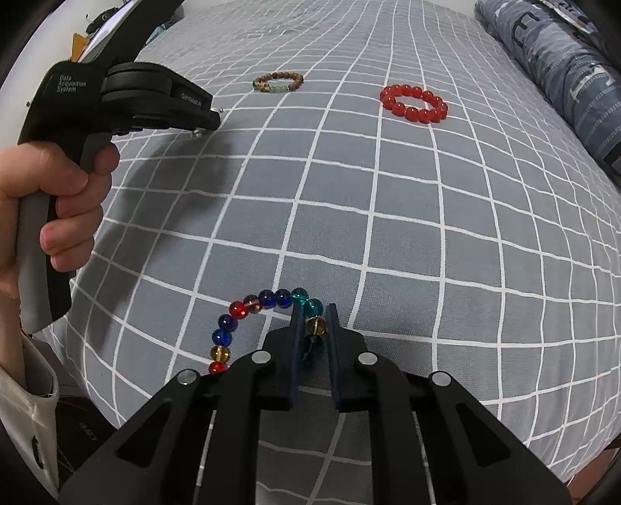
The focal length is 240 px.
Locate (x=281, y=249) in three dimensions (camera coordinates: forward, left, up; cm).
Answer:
(14.3, 2.1, 0.3)

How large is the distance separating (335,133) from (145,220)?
0.573 ft

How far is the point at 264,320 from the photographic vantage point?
0.126m

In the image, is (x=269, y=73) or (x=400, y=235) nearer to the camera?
(x=400, y=235)

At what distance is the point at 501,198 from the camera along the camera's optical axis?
0.495 ft

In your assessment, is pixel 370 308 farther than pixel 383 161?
No

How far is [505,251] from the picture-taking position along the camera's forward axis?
13.3cm

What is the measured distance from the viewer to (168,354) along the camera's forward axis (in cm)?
11.5

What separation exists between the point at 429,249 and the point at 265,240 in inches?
4.03

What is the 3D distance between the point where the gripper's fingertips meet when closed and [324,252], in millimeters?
39

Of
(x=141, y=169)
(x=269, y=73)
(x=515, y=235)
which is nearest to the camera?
(x=515, y=235)

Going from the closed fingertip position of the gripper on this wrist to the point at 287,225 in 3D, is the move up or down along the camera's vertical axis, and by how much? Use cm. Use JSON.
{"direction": "up", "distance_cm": 5.4}

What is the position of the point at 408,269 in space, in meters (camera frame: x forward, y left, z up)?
(0.135, -0.054, -0.009)

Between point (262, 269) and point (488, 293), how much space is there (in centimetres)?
14.4

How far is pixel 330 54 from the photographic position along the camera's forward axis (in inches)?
11.08

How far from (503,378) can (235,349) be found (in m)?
0.163

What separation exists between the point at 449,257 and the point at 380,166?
0.082m

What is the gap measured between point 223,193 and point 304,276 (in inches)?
3.46

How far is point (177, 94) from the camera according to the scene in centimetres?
9.2

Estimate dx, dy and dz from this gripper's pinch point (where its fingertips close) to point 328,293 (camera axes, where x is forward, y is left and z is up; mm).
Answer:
(2, -5, 15)

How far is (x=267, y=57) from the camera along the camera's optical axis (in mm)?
288

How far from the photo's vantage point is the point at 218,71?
278 mm

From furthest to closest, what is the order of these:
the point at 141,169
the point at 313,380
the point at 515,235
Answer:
the point at 141,169 > the point at 515,235 > the point at 313,380

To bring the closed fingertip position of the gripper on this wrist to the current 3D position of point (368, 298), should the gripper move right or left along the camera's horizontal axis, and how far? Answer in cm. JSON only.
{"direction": "right", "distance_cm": 2.7}

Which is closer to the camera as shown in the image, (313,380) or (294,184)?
(313,380)

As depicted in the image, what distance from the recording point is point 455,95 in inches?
8.72

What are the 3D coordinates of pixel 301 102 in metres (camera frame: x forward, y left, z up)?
(0.205, 0.016, 0.151)
